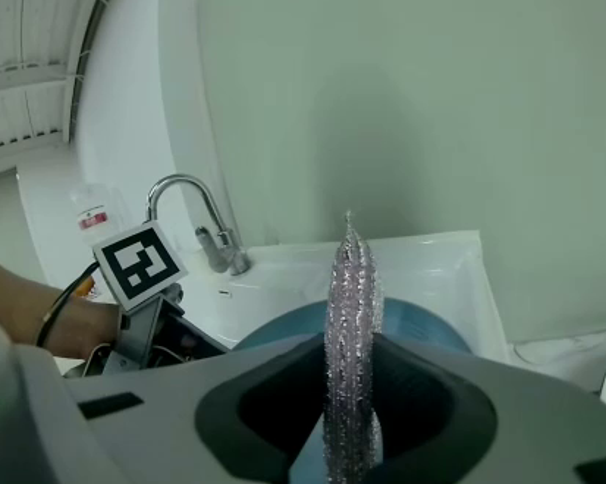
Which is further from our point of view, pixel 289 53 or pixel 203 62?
pixel 203 62

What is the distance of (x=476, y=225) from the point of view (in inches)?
15.07

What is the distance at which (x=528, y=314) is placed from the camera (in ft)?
1.204

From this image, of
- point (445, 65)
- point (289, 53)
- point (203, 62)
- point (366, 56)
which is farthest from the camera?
point (203, 62)

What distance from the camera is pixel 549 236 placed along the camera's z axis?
0.954 ft

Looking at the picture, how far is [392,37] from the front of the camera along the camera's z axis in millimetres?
329

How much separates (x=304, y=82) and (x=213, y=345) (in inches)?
22.52

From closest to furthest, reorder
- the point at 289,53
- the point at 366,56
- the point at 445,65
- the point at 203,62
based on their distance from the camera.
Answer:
the point at 445,65, the point at 366,56, the point at 289,53, the point at 203,62

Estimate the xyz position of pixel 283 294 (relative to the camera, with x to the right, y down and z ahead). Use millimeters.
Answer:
(-38, 101, 434)

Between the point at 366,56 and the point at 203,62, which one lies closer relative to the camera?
the point at 366,56

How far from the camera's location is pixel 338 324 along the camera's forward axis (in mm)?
98

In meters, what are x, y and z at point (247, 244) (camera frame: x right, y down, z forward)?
(-0.203, 0.009, 0.820)

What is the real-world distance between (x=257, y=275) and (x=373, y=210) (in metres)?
0.312

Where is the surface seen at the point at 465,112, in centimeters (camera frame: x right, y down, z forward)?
(30.9, -25.6, 31.3)

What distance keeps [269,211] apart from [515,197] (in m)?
0.662

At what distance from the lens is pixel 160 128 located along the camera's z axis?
0.642m

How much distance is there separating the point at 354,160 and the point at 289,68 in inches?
12.07

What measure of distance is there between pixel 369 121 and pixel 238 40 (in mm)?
517

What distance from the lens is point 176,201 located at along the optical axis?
28.17 inches

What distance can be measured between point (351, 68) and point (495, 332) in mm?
556

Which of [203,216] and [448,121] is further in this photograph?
[203,216]

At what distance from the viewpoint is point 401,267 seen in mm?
359

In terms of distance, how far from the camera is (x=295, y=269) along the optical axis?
1.572ft
